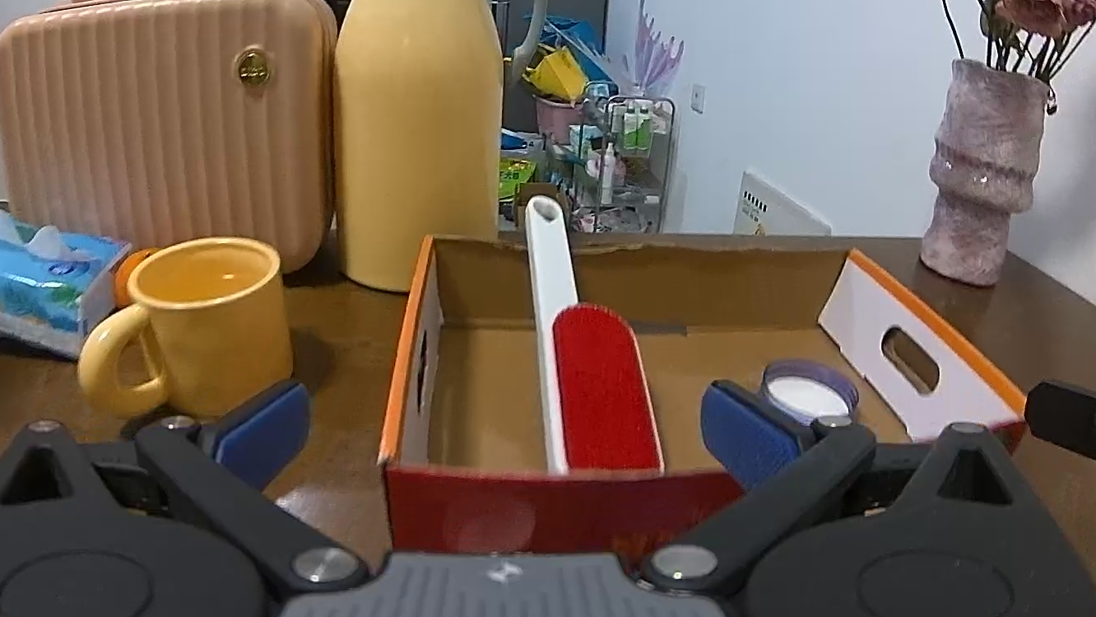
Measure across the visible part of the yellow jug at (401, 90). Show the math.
True size ≈ 13.2 cm
Edges: (335, 82), (501, 102)
Size in the image = sqrt((501 - 335)^2 + (102 - 82)^2) = 167 px
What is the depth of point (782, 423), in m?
0.105
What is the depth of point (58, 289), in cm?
33.3
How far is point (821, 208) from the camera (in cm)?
123.0
